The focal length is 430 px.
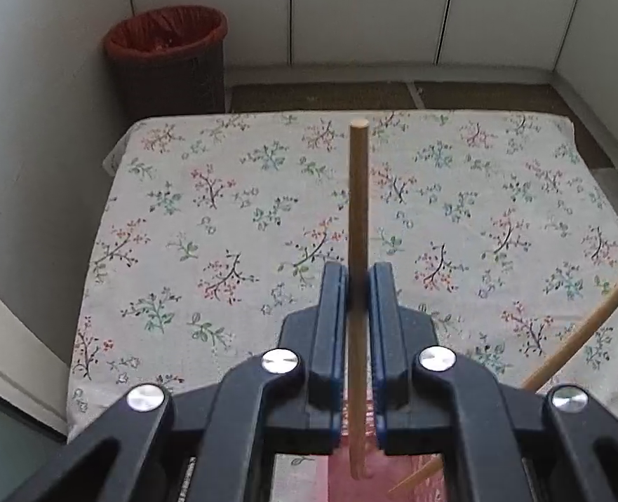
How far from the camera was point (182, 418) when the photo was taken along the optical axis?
7.6cm

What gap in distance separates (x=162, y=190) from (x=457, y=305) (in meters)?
0.325

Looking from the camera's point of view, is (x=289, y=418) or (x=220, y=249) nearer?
(x=289, y=418)

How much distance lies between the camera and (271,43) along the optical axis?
38.38 inches

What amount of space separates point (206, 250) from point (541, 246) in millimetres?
344

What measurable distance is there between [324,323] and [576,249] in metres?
0.424

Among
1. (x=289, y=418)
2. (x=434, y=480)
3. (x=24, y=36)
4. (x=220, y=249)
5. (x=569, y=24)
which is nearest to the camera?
(x=289, y=418)

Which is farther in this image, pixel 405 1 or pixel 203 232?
pixel 405 1

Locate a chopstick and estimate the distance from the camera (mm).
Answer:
[357, 203], 119 mm

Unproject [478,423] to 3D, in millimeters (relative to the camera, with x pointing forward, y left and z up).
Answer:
(65, -27, -30)

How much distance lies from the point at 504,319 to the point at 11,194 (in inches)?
23.61

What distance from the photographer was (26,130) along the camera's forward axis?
50.2 cm

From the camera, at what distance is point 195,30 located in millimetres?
840

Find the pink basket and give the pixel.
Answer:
(348, 494)

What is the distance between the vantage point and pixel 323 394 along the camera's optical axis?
8.0 cm

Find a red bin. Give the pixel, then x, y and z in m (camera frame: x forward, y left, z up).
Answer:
(165, 64), at (0.692, 0.266, 0.321)

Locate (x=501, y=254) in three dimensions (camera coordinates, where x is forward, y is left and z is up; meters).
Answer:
(0.409, -0.194, -0.009)

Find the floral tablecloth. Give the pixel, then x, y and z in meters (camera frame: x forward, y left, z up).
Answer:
(235,216), at (0.435, 0.075, 0.033)

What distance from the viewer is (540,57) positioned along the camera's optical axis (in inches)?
40.93

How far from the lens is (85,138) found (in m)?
0.698

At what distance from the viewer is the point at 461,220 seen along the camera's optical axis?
0.436m
